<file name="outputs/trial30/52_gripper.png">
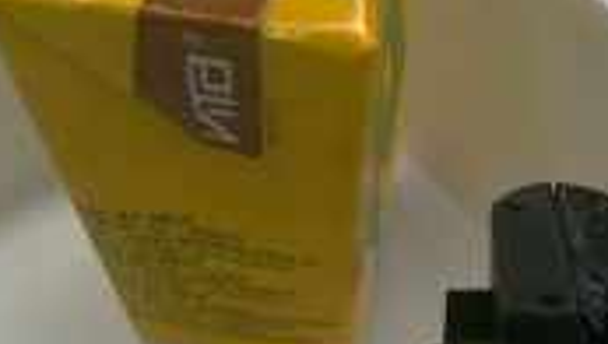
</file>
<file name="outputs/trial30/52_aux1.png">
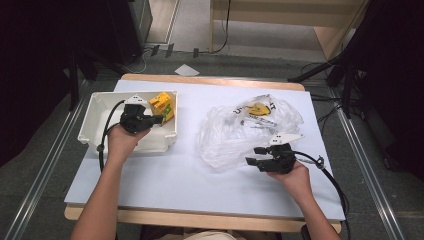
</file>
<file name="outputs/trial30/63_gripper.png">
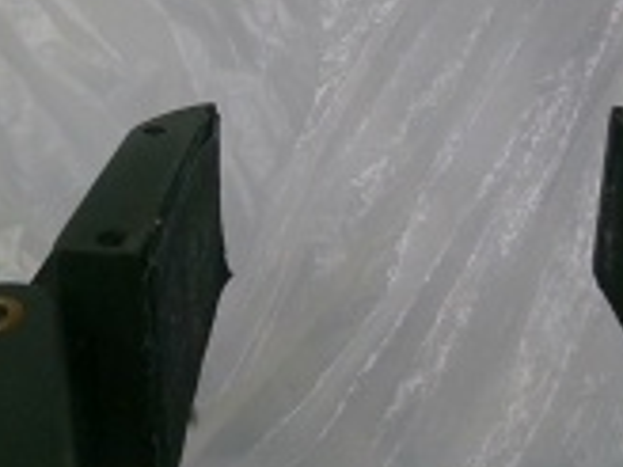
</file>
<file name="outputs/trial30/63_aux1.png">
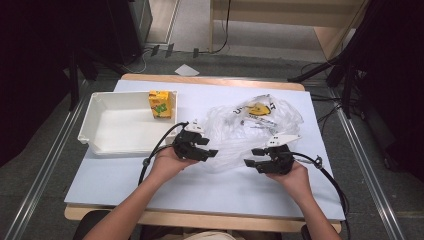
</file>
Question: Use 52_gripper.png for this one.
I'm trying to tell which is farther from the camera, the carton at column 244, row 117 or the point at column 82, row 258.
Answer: point at column 82, row 258

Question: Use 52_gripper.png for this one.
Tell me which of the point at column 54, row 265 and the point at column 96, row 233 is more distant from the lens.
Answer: point at column 54, row 265

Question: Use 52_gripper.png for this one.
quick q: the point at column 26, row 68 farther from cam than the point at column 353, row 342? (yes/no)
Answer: No

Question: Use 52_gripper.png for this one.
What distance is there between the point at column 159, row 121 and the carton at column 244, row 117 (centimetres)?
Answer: 1.0

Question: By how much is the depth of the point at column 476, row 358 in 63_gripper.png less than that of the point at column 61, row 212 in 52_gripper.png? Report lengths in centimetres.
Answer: 4.0

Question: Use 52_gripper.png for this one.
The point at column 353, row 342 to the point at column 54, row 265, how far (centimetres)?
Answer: 8.2

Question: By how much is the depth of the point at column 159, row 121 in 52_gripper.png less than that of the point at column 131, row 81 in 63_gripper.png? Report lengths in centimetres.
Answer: 7.5

